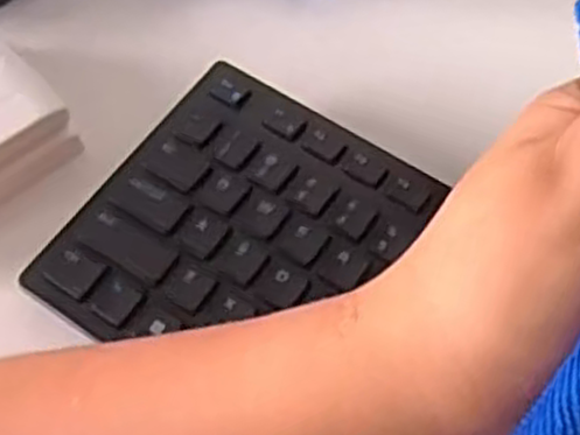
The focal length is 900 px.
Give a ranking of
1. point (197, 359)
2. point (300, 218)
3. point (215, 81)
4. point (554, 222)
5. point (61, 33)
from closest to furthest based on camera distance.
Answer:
1. point (554, 222)
2. point (197, 359)
3. point (300, 218)
4. point (215, 81)
5. point (61, 33)

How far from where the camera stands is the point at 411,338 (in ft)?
0.66

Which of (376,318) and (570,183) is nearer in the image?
(570,183)

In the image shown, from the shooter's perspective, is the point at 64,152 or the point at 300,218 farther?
the point at 64,152

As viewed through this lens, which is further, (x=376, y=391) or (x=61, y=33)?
(x=61, y=33)

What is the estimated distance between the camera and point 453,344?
0.648 feet

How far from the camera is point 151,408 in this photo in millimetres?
230

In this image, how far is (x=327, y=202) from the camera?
348 mm

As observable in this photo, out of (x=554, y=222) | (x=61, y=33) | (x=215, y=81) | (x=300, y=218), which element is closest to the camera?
(x=554, y=222)

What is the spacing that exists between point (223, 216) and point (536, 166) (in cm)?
17.5

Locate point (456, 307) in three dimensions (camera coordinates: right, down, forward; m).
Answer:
(0.037, 0.020, 0.197)

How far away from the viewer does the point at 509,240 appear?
19.2 cm

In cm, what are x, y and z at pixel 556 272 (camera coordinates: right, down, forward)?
(5.6, 1.2, 18.9)

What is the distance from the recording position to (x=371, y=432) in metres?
0.21

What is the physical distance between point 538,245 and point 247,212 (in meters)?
0.17

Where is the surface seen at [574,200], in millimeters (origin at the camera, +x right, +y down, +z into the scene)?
(60, -4, 188)

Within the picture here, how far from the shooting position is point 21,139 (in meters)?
0.36

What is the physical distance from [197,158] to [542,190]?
0.20 m

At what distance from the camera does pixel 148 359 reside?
0.24 metres

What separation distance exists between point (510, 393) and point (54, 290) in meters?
0.20

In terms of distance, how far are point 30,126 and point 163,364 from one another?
160 mm

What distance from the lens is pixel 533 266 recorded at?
190mm

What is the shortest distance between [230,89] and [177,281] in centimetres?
8.7
